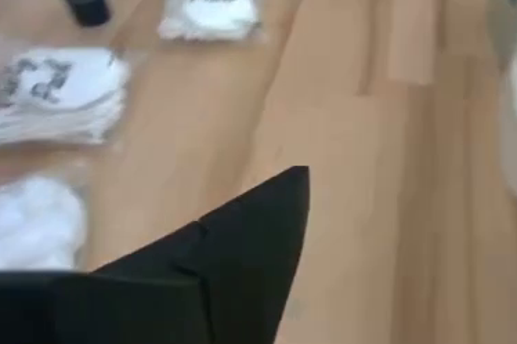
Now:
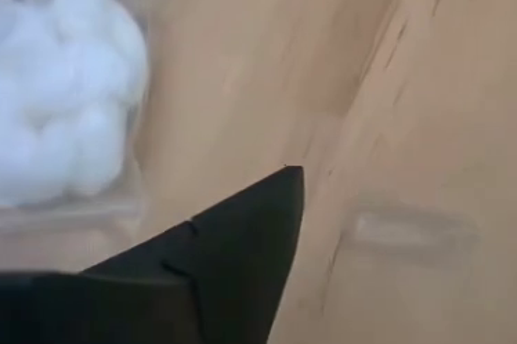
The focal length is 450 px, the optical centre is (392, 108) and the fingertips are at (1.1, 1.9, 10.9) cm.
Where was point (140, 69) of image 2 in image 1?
[81, 225]
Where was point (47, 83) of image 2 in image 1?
[20, 244]
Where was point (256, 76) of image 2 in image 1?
[160, 219]
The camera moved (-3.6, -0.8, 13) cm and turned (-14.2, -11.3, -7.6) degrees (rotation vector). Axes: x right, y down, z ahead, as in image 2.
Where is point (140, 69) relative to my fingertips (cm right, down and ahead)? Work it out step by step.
In image 1: (81, 225)
Lens distortion: small
Without the rotation = (81, 225) rotated by (14.2, 11.3, 7.6) degrees = (199, 74)
Parallax in x = 199 - 140 = 59 px
Pixels from centre = 199 - 392 = -193 px
Depth = (focal length × move right - pixels from centre × move ahead) / parallax = (450 × (-3.6) - (-193) × 13) / 59 = (-1620 - (-2509)) / 59 = 889 / 59 = 15.1 cm
Right of the camera = (x - centre x) × depth / focal length = (140 - 392) × 15.1 / 450 = -8.5 cm
Down from the camera = (y - centre y) × depth / focal length = (69 - 108) × 15.1 / 450 = -1.3 cm
Offset = (right, down, depth) - fingertips = (-8.5, -1.3, 15.1) - (1.1, 1.9, 10.9) = (-9.6, -3.2, 4.2) cm
Between the fingers? no
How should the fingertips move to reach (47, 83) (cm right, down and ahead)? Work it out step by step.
In image 1: (20, 244)
Lens distortion: small
Without the rotation = (20, 244) rotated by (14.2, 11.3, 7.6) degrees = (152, 82)
Parallax in x = 152 - 47 = 105 px
Pixels from centre = 152 - 392 = -240 px
Depth = (focal length × move right - pixels from centre × move ahead) / parallax = (450 × (-3.6) - (-240) × 13) / 105 = (-1620 - (-3120)) / 105 = 1500 / 105 = 14.3 cm
Right of the camera = (x - centre x) × depth / focal length = (47 - 392) × 14.3 / 450 = -11.0 cm
Down from the camera = (y - centre y) × depth / focal length = (83 - 108) × 14.3 / 450 = -0.8 cm
Offset = (right, down, depth) - fingertips = (-11.0, -0.8, 14.3) - (1.1, 1.9, 10.9) = (-12.1, -2.7, 3.4) cm
Between the fingers? no
